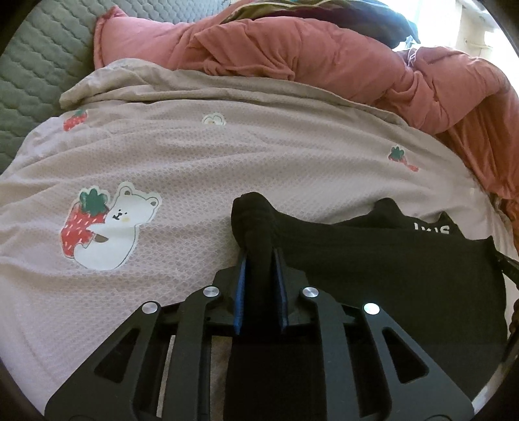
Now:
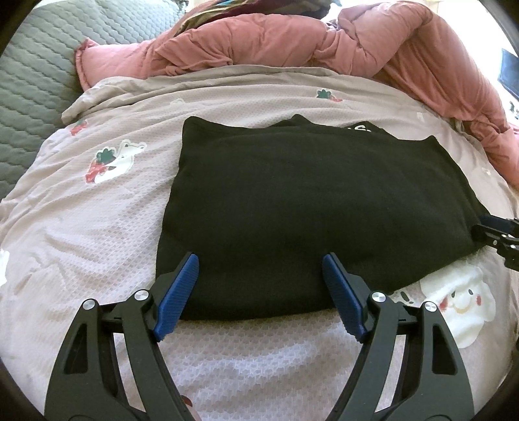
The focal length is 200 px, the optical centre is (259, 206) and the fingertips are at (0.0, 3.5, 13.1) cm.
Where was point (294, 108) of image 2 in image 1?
[379, 179]
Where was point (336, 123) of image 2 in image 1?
[421, 213]
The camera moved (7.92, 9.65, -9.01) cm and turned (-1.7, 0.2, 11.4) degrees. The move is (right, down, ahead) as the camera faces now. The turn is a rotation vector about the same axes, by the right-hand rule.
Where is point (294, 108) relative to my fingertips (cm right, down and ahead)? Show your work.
Same point in image 1: (379, 179)
Lens distortion: too large to triangulate
Estimated depth ≈ 30.3 cm
Right of the camera ≈ 5.8 cm
Down from the camera ≈ -16.4 cm
Offset = (right, down, depth) - fingertips = (5.8, -16.4, 30.3) - (0.0, 3.5, 13.1) = (5.8, -19.9, 17.2) cm
Between the fingers? no
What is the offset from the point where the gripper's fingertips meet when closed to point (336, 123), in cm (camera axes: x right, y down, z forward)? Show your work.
Same point in image 1: (421, 213)
Lens distortion: too large to triangulate
Estimated depth ≈ 28.2 cm
Right of the camera ≈ 12.3 cm
Down from the camera ≈ -13.2 cm
Offset = (right, down, depth) - fingertips = (12.3, -13.2, 28.2) - (0.0, 3.5, 13.1) = (12.3, -16.7, 15.1) cm
Between the fingers? no
